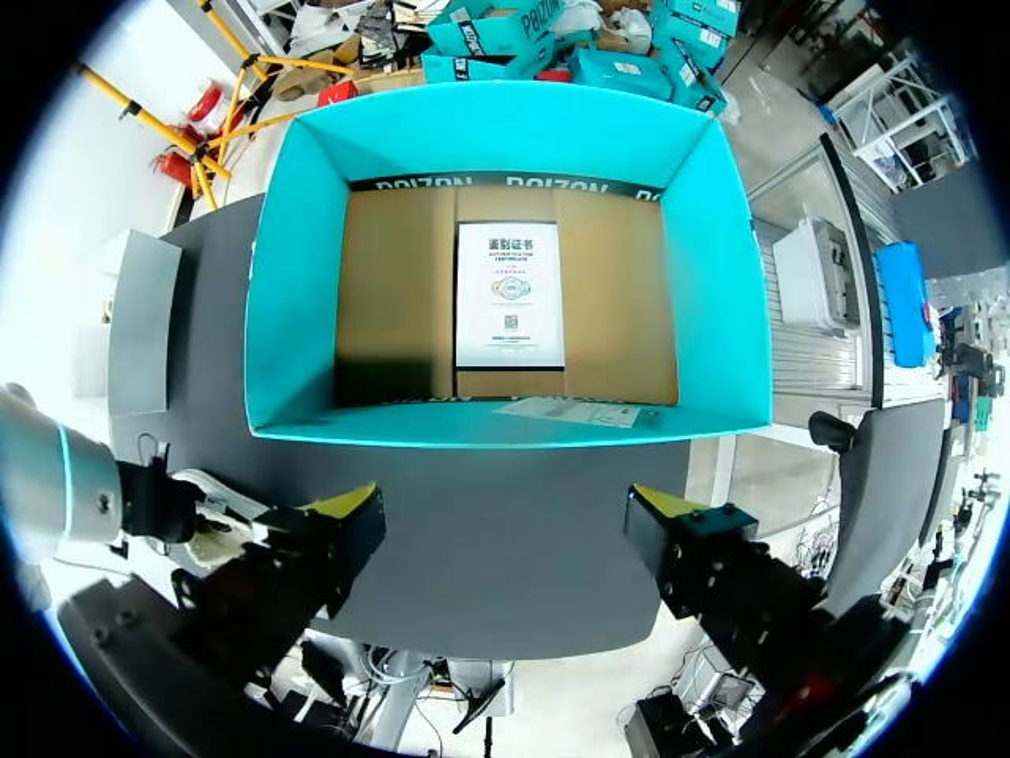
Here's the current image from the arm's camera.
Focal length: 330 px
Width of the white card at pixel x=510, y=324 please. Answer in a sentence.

The width across the white card at pixel x=510, y=324 works out to 11.1 cm.

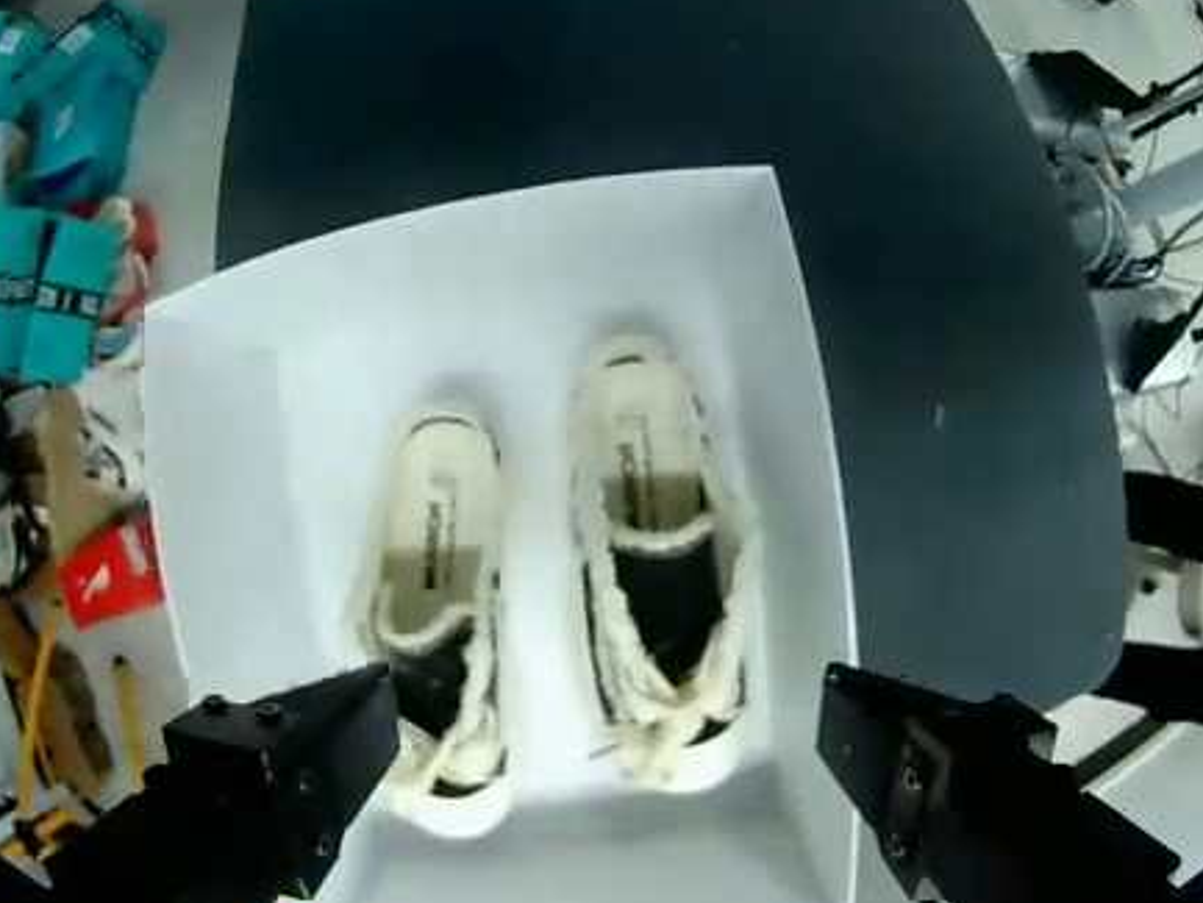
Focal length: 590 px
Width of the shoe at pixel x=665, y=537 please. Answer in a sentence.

The width across the shoe at pixel x=665, y=537 works out to 8.0 cm.

